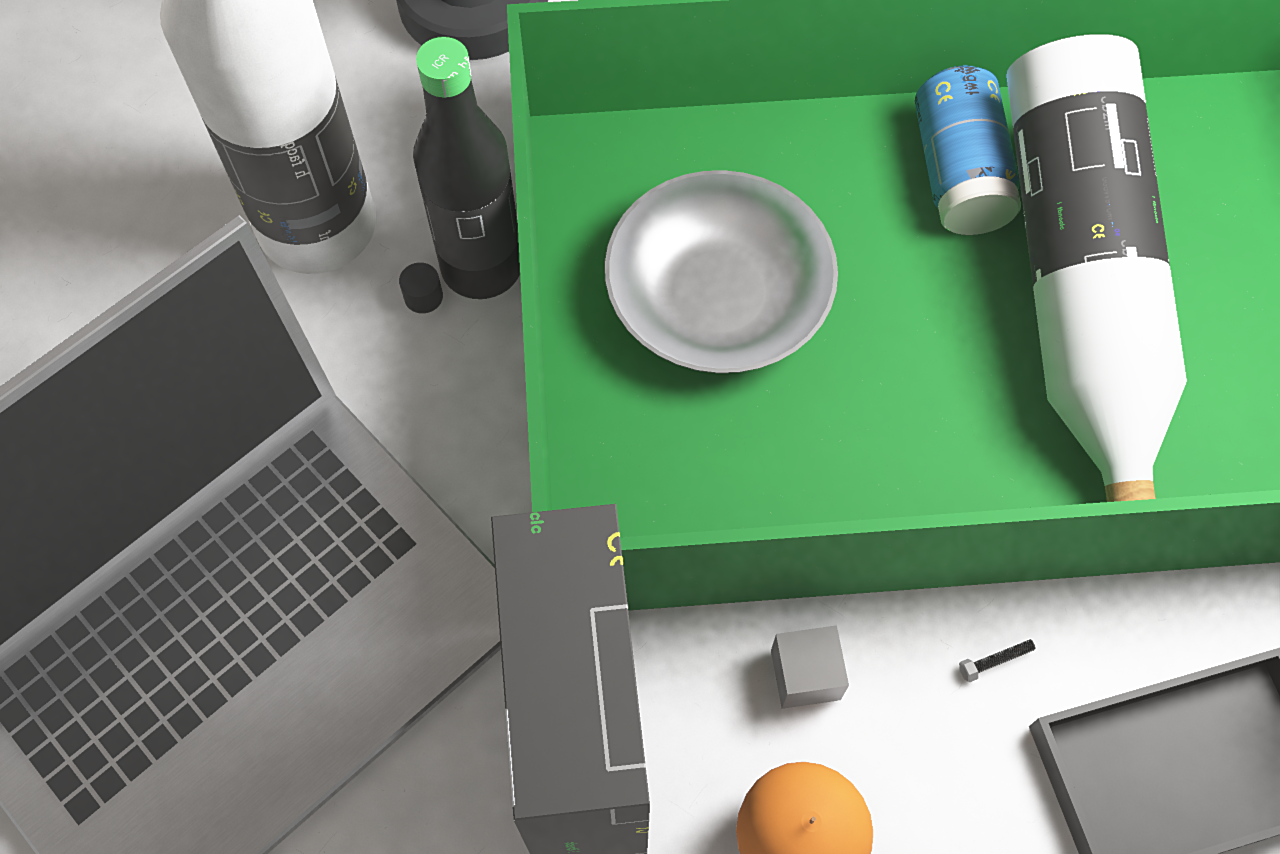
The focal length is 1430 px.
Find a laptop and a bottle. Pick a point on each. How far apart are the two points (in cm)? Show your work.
Laptop: at (210, 576), depth ≈ 92.9 cm
Bottle: at (1098, 253), depth ≈ 92.4 cm
Difference in the image plane ≈ 61.0 cm
Depth difference = 92.9 - 92.4 = 0.5 cm
Distance = sqrt(difference in the image plane^2 + depth difference^2) = sqrt(61.0^2 + 0.5^2) = 61.0 cm
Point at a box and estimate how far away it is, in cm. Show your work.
Location: (570, 683)
Edge pixels: (504, 688), (635, 678)
Span in the image = sqrt((635 - 504)^2 + (688 - 678)^2) = 131 px
Real span ≈ 6.3 cm
Depth = focal length * real span / span in the image = 1430 * 6.3 / 131 = 68.8 cm
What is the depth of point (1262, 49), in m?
1.08
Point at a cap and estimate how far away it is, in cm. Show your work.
Location: (421, 287)
Edge pixels: (414, 263), (427, 312)
Span in the image = sqrt((427 - 414)^2 + (312 - 263)^2) = 51 px
Real span ≈ 3.6 cm
Depth = focal length * real span / span in the image = 1430 * 3.6 / 51 = 100.9 cm
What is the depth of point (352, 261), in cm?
103.9
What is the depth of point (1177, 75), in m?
1.10
